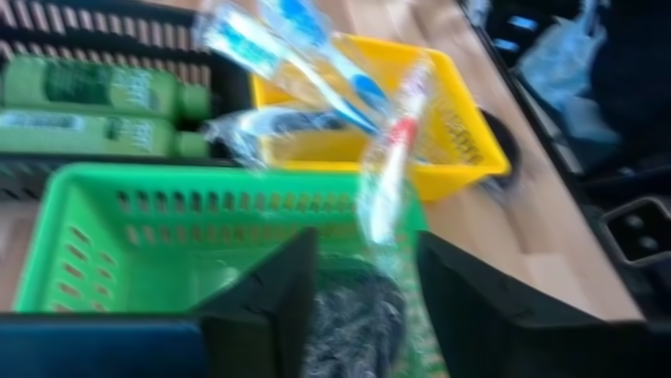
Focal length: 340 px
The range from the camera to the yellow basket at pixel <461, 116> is 9.6 inches.
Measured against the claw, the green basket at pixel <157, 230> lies left.
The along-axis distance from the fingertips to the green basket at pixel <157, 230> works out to 1.8 inches.
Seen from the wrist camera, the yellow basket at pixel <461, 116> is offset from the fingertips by 3.1 inches right.
